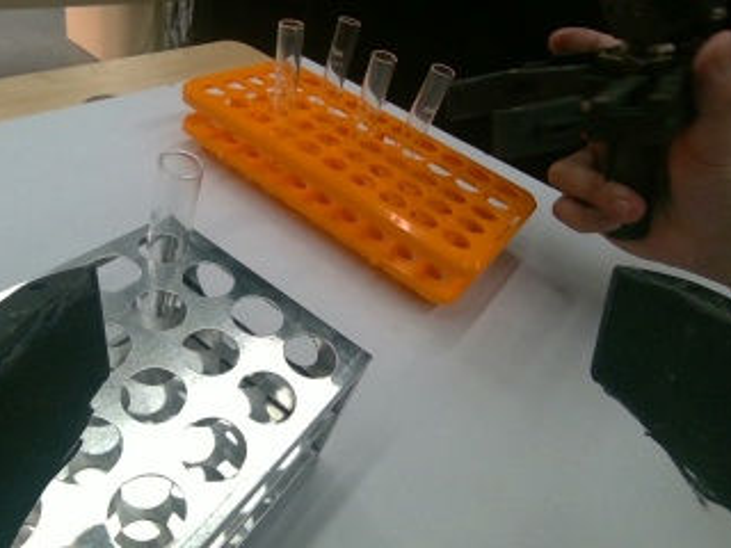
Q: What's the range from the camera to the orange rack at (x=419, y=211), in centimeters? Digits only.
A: 30.2
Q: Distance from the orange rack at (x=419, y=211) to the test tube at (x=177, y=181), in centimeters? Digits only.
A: 18.2
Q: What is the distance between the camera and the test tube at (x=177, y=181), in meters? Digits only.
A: 0.160
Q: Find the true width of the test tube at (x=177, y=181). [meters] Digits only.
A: 0.013
